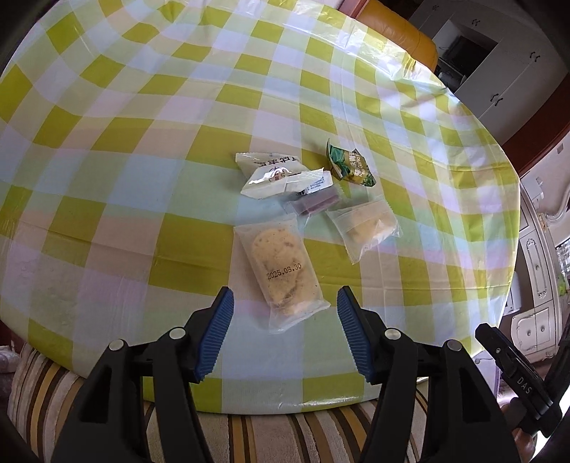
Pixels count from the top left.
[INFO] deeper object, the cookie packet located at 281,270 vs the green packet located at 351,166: the green packet
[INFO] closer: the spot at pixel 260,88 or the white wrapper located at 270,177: the white wrapper located at 270,177
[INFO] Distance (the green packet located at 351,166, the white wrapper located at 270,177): 4 inches
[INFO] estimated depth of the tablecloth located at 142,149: 6 inches
